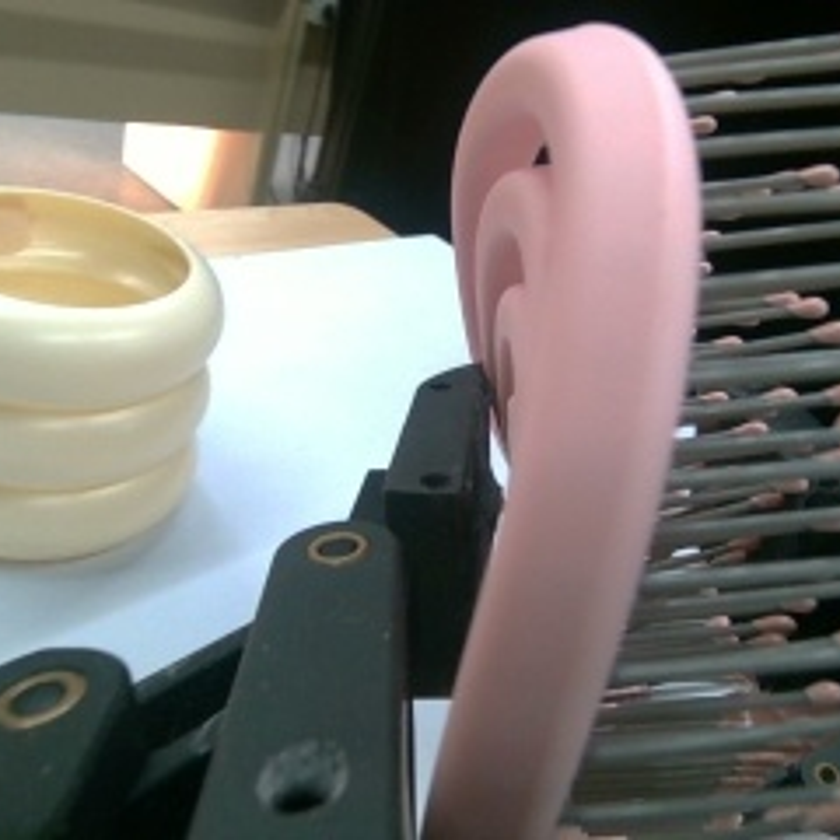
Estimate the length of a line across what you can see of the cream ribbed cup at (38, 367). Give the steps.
Physical size ~ 12.7 cm
Edge pixels: (38, 190), (38, 558)
Size in pixels = 558 - 190 = 368 px
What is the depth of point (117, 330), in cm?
22.5
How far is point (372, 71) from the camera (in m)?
1.397
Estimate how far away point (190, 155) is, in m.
1.898
